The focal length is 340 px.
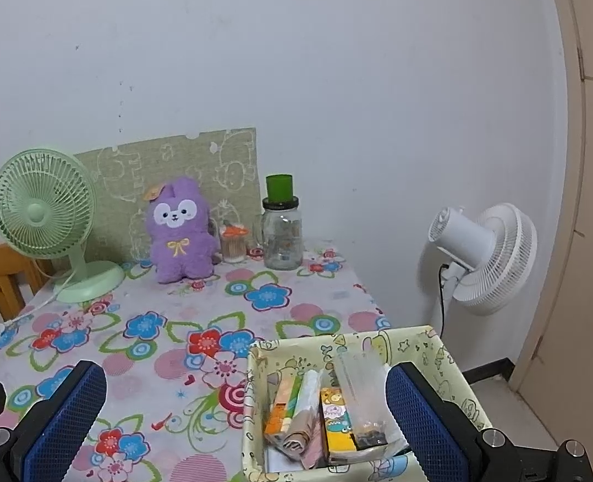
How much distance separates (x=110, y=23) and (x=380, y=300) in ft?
3.296

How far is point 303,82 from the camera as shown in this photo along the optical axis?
2.330 ft

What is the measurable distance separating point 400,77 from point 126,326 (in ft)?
2.659

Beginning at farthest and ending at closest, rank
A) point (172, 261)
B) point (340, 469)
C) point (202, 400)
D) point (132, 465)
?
point (172, 261)
point (202, 400)
point (132, 465)
point (340, 469)

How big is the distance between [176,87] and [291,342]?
0.604 metres

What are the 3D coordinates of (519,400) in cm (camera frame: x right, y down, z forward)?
(99.8, 64.3, 111.7)

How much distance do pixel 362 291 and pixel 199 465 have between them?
1.361 feet

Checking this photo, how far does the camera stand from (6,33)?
48.1 cm

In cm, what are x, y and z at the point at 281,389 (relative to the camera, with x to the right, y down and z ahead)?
(-1.2, 14.6, 31.3)

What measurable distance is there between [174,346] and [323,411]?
0.283m

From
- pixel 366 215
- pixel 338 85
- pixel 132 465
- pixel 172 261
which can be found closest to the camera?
pixel 132 465

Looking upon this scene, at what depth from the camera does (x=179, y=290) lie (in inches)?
24.48

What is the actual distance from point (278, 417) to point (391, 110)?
730 mm

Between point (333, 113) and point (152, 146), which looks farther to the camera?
point (333, 113)

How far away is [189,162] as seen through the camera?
0.721 metres

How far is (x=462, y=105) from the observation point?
797mm

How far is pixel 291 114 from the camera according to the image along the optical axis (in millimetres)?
731

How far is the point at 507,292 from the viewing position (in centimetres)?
64.7

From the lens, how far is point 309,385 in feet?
0.983

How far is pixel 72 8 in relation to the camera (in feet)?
1.702

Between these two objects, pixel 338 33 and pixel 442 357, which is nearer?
pixel 442 357

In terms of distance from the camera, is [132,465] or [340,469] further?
[132,465]

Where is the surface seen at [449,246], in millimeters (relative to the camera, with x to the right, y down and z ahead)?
(361, 6, 743)
